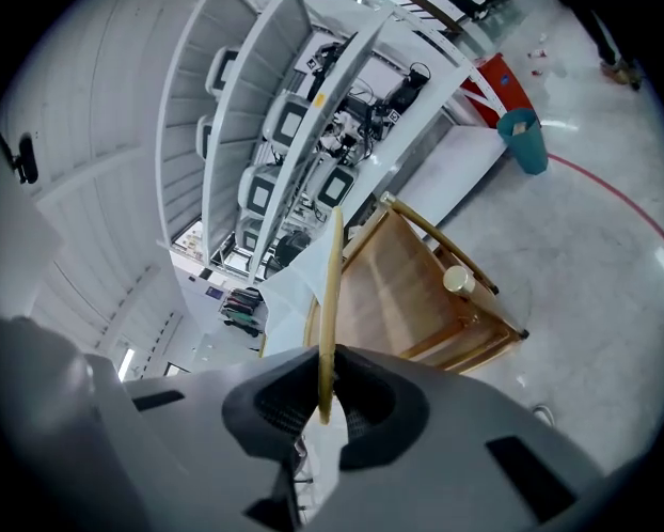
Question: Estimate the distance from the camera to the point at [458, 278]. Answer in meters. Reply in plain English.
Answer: Close to 0.122 meters.

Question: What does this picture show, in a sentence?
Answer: It shows a tilted, fisheye view from a gripper at a piece of wooden-framed furniture, with white shelves full of equipment behind it in a bright workshop-like room.

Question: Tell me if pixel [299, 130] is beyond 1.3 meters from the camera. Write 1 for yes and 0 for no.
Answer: 0

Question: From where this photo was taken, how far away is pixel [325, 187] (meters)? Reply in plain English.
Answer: It's about 0.939 meters away.

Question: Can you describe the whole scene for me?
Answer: A grey gripper holds the edge of a wooden-framed piece of furniture with a pale cylindrical object on it, in a bright room with a shiny grey floor. Behind it stand white shelves holding several pale machines with dark screens and a tangle of black equipment and cables. A teal bin and a red container sit nearby, part of a person is visible at the top right, and clothes hang in the background.

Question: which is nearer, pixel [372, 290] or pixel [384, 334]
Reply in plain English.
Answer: Closer: pixel [384, 334]

